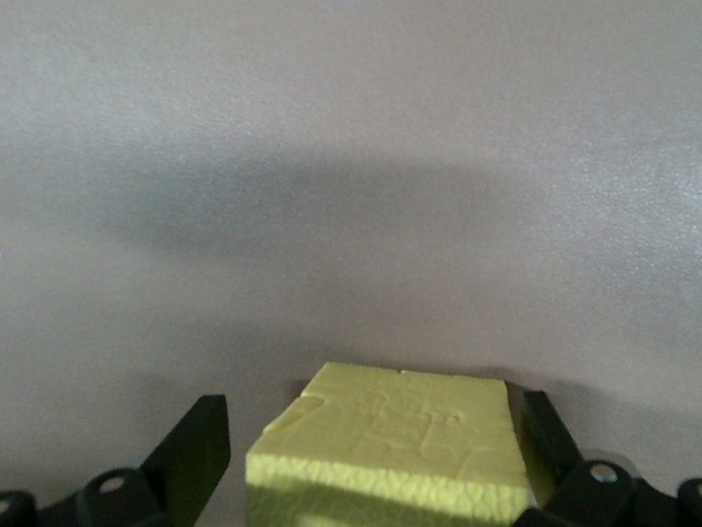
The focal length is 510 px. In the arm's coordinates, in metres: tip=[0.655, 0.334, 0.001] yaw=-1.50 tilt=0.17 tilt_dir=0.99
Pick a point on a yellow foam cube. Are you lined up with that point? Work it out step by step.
Yellow foam cube: at (381, 448)
Spot straight below the gripper: (375, 399)
Gap right in the picture ≈ 0.011 m
Gap up in the picture ≈ 0.008 m, ignoring height (the point only appears below the landing spot because of the viewpoint)
Picture right, in the arm's axes = (cos(yaw), sin(yaw)) = (cos(-1.50), sin(-1.50)) = (0.071, -0.997)
Picture up, in the arm's axes = (-sin(yaw), cos(yaw)) = (0.997, 0.071)
Move = gap right × picture right + gap up × picture up = 0.011 × (0.071, -0.997) + 0.008 × (0.997, 0.071) = (0.009, -0.010) m
New position = tip + move = (0.655, 0.334) + (0.009, -0.010) = (0.664, 0.324) m
Length of the move = √(0.009² + (-0.010)²) = 0.013 m
Lined up (within 0.02 m)? 0.013 < 0.02, so yes
